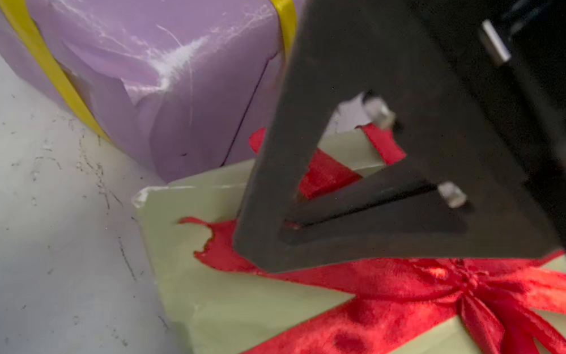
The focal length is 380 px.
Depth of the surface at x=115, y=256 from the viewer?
19.1 centimeters.
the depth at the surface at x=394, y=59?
5.5 centimeters.
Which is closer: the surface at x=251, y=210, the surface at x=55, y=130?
The surface at x=251, y=210.
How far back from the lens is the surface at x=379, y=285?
10.8 centimeters.
